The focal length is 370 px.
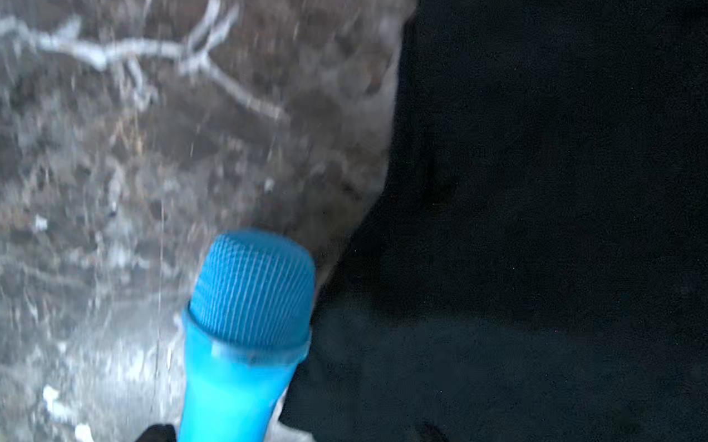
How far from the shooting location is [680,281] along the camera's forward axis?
0.161 meters

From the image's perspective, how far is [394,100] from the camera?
0.160 meters

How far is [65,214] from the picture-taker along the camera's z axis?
0.154 meters

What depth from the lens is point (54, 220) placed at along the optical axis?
154 mm

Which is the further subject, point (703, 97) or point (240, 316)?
point (703, 97)

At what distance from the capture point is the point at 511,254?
159 mm

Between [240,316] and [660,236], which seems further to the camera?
[660,236]

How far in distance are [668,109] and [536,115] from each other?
4.5 cm

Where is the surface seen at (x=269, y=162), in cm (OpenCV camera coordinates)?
(-3.7, -2.3, 15.9)

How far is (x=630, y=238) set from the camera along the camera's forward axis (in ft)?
0.523

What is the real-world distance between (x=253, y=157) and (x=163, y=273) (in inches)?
2.55

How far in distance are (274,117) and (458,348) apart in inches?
4.61

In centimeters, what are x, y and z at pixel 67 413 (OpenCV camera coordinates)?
(-14.2, 8.9, 16.2)

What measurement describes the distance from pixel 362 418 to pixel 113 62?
0.600ft

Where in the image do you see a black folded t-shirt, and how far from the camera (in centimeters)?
(595, 170), 15.6 centimeters

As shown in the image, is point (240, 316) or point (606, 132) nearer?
point (240, 316)

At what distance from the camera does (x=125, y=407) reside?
0.163 metres

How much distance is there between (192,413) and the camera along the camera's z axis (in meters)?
0.118

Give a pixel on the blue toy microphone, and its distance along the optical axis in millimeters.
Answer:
(248, 316), 117 millimeters
